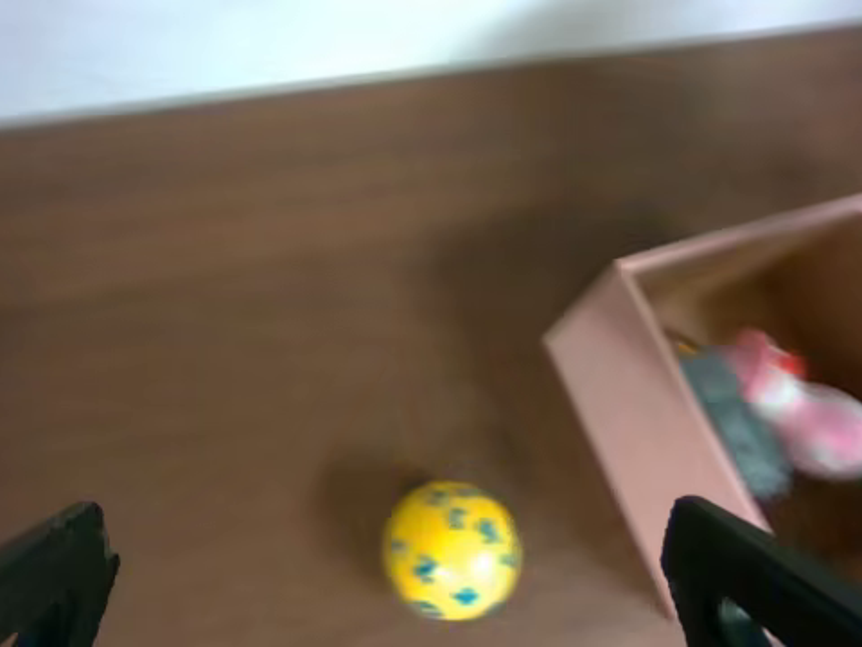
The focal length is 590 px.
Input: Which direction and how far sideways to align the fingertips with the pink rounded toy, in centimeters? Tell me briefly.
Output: Estimate: 25.7 centimeters to the right.
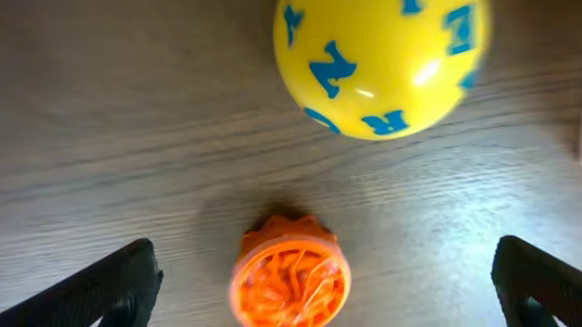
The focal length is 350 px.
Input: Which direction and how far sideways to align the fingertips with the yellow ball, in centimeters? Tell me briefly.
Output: Estimate: 1.4 centimeters to the right.
